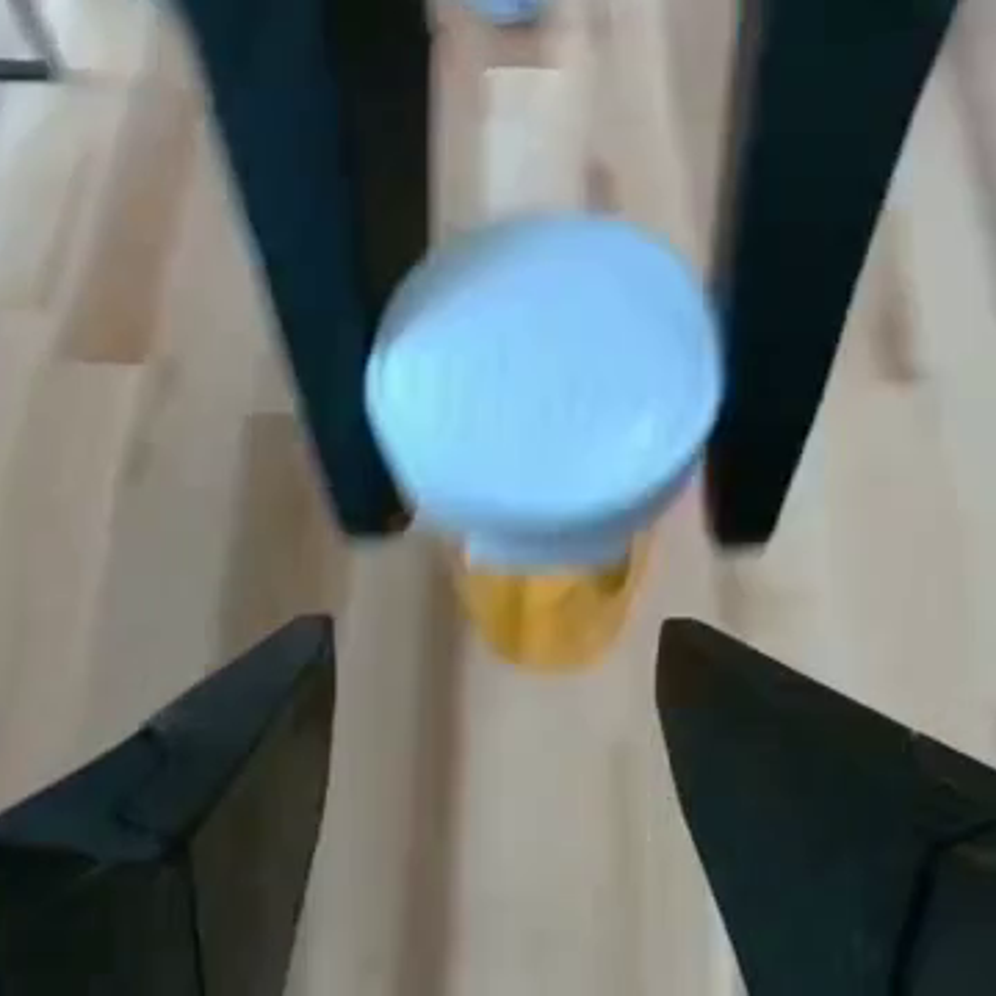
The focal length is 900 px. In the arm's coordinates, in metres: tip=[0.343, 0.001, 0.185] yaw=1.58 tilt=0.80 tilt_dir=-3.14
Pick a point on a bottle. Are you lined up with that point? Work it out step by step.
Bottle: pixel (546, 355)
Spot straight below the gripper: (514, 661)
Error right in the picture: about 0.000 m
Error up in the picture: about 0.014 m
Picture right, in the arm's axes = (cos(yaw), sin(yaw)) = (cos(1.58), sin(1.58)) = (-0.009, 1.000)
Picture up, in the arm's axes = (-sin(yaw), cos(yaw)) = (-1.000, -0.009)
Move = error right * picture right + error up * picture up = 0.000 * (-0.009, 1.000) + 0.014 * (-1.000, -0.009) = (-0.014, 0.000) m
Target = tip + move = (0.343, 0.001) + (-0.014, 0.000) = (0.329, 0.001) m
Distance to move = sqrt((-0.014)^2 + 0.000^2) = 0.014 m
Lined up (within 0.02 m)? 0.014 < 0.02, so yes
